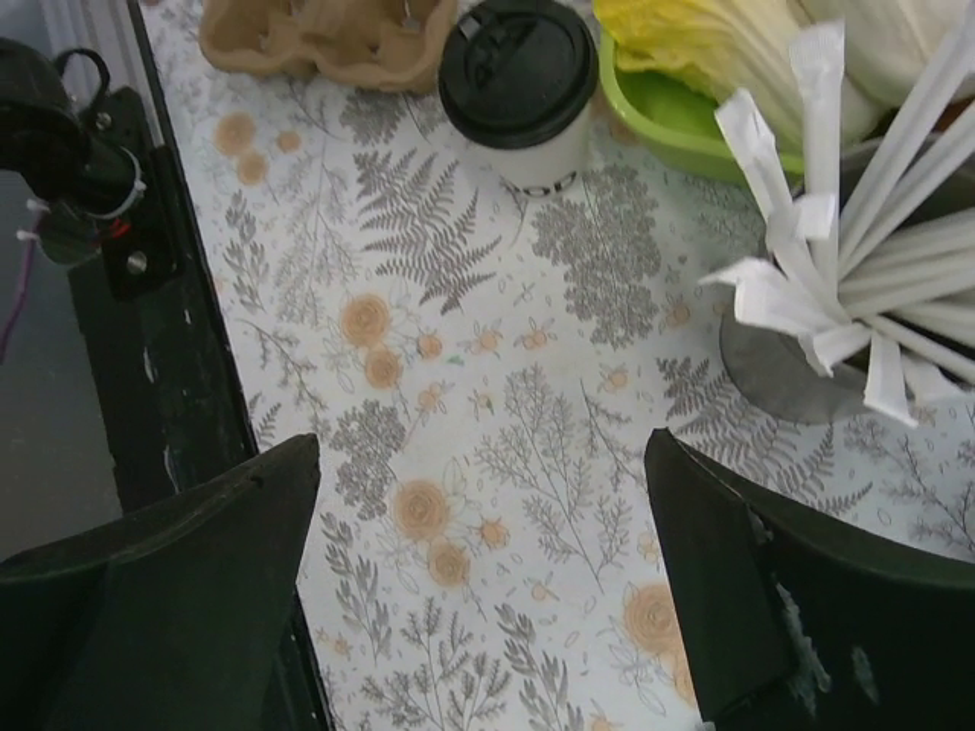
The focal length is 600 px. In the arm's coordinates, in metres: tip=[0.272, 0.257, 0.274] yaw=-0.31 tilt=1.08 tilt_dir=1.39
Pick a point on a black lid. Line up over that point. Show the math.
Black lid: pixel (520, 69)
Where the gripper would land: (578, 475)
Gap right in the image ≈ -0.014 m
Gap up in the image ≈ 0.214 m
Image right, in the arm's axes = (cos(yaw), sin(yaw)) = (cos(-0.31), sin(-0.31)) = (0.952, -0.305)
Image up, in the arm's axes = (-sin(yaw), cos(yaw)) = (0.305, 0.952)
Move = gap right × image right + gap up × image up = -0.014 × (0.952, -0.305) + 0.214 × (0.305, 0.952) = (0.052, 0.208) m
New position = tip + move = (0.272, 0.257) + (0.052, 0.208) = (0.324, 0.465) m
Distance to move = √(0.052² + 0.208²) = 0.214 m
Lined up before moving (within 0.02 m)? 0.214 ≥ 0.02, so no
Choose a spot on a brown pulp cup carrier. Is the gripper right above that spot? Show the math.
Brown pulp cup carrier: pixel (370, 44)
Where the gripper would land: (578, 475)
Gap right in the image ≈ -0.154 m
Gap up in the image ≈ 0.341 m
Image right, in the arm's axes = (cos(yaw), sin(yaw)) = (cos(-0.31), sin(-0.31)) = (0.952, -0.305)
Image up, in the arm's axes = (-sin(yaw), cos(yaw)) = (0.305, 0.952)
Move = gap right × image right + gap up × image up = -0.154 × (0.952, -0.305) + 0.341 × (0.305, 0.952) = (-0.043, 0.372) m
New position = tip + move = (0.272, 0.257) + (-0.043, 0.372) = (0.229, 0.629) m
Distance to move = √((-0.043)² + 0.372²) = 0.374 m
Lined up (within 0.02 m)? 0.374 ≥ 0.02, so no
